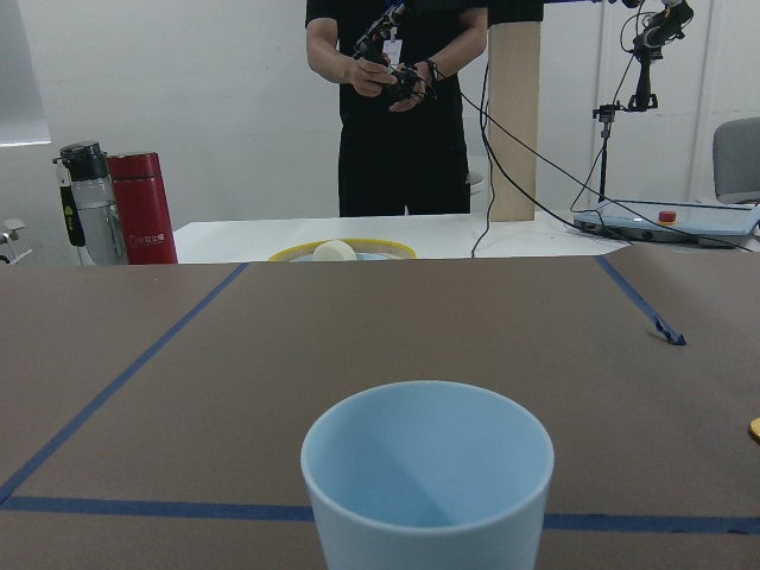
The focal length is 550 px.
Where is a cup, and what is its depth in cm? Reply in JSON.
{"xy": [429, 472], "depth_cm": 20.9}
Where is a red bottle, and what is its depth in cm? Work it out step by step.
Position in the image: (135, 172)
Opposite edges: (120, 213), (166, 204)
Size in the image = √((166 - 120)² + (213 - 204)²) = 47 px
True size ≈ 5.9 cm
Distance = focal length × true size / size in the image = 550 × 5.9 / 47 = 69.0 cm
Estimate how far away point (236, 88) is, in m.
2.42
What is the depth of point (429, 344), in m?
0.43
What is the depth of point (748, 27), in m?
2.19
